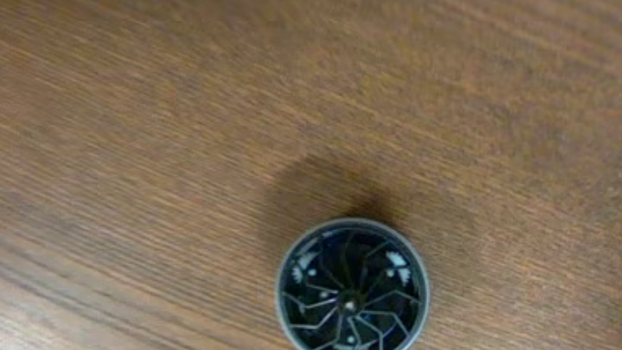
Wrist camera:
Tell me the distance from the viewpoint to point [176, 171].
Somewhere near 8.3 in.

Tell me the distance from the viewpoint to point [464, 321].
Somewhere near 7.8 in.

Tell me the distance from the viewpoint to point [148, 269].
Somewhere near 8.3 in.

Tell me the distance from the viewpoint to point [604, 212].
Somewhere near 7.6 in.

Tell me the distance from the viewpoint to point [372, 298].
Somewhere near 6.9 in.

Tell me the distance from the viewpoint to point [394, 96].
Somewhere near 8.0 in.

